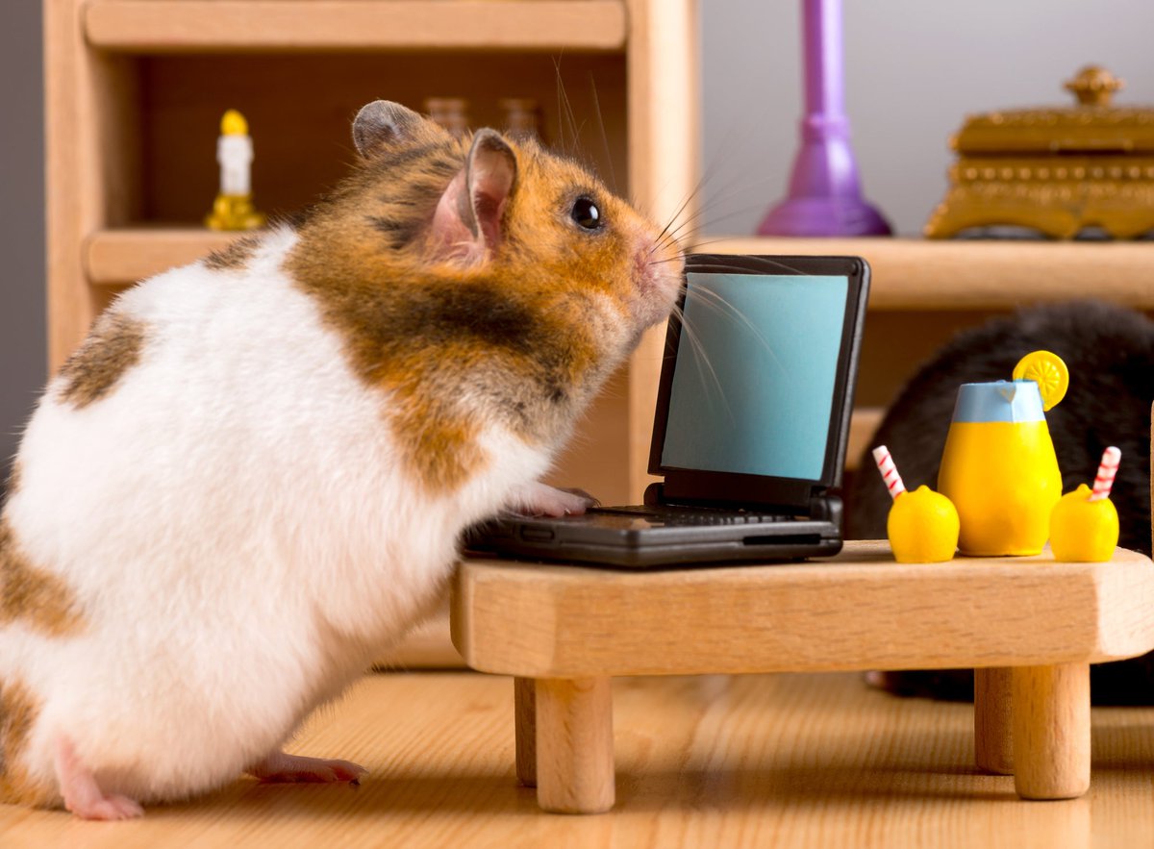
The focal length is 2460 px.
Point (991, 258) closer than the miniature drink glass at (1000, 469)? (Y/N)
N.
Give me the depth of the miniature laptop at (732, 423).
38.1 centimeters.
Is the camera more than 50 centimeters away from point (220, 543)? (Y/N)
N.
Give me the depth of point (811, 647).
35.1 centimeters.
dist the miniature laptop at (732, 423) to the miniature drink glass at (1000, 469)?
4.2 centimeters.
